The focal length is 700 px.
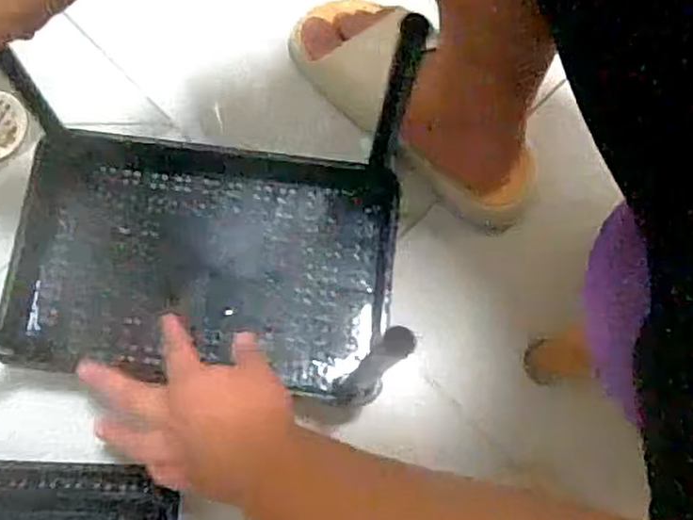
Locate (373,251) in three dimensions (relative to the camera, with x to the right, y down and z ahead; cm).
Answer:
(2.5, -0.7, 64.9)

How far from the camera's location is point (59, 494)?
0.613 meters

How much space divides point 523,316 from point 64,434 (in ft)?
1.451

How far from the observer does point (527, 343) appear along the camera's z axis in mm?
686

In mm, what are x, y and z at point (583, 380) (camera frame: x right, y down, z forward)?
(225, 114, 668)

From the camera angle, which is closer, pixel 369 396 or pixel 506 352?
pixel 369 396

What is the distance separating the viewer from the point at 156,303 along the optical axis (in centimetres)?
63.0

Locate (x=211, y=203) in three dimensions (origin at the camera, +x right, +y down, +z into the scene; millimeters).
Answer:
(-127, -54, 655)

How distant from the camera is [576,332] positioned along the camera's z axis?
678mm

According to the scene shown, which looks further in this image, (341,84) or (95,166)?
(341,84)

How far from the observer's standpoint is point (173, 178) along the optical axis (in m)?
0.652

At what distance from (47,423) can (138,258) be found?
16.7 centimetres

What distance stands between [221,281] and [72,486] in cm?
22.4

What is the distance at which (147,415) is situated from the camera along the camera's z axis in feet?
1.679

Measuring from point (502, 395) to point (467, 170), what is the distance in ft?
0.725

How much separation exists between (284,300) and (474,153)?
0.235 meters

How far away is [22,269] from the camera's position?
0.616 metres

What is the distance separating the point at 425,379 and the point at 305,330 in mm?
134

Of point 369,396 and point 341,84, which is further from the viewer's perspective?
point 341,84

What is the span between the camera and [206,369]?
19.34 inches

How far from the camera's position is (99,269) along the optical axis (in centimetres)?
63.1
